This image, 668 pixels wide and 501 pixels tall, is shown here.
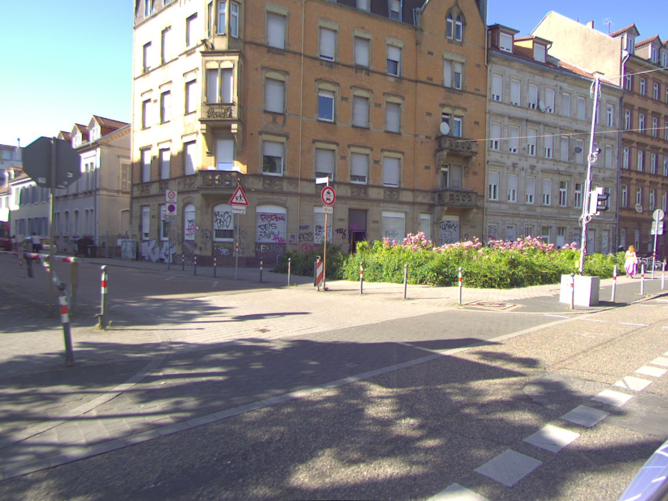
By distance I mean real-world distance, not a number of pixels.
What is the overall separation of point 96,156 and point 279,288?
83.1 feet

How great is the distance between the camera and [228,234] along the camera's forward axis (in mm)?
22669

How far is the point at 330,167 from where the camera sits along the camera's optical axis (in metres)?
24.6

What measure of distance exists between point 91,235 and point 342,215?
20.2 meters

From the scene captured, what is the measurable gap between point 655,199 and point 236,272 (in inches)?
1550

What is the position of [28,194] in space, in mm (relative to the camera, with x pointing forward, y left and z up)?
(43091, 31653, 5579)

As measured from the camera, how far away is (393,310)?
9399 mm

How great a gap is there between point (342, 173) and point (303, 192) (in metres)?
2.80

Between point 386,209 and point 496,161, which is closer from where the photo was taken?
point 386,209

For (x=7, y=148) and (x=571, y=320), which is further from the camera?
(x=7, y=148)

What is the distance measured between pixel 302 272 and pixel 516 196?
812 inches

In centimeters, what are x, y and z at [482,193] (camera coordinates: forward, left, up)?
(2892, -1038, 387)

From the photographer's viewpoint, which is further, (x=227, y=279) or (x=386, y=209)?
(x=386, y=209)

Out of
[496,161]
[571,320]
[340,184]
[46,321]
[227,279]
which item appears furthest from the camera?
[496,161]

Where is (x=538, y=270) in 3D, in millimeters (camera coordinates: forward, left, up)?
(16598, -8213, -761)

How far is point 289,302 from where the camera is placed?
1024 centimetres

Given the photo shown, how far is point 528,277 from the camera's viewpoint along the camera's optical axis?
1579 cm

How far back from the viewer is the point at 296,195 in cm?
2337

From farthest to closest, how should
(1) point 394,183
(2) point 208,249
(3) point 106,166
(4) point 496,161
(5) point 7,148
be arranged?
(5) point 7,148, (3) point 106,166, (4) point 496,161, (1) point 394,183, (2) point 208,249

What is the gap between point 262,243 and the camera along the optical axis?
74.7 feet

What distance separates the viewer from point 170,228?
24.8m

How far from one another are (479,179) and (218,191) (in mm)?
17779

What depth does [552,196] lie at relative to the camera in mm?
32265
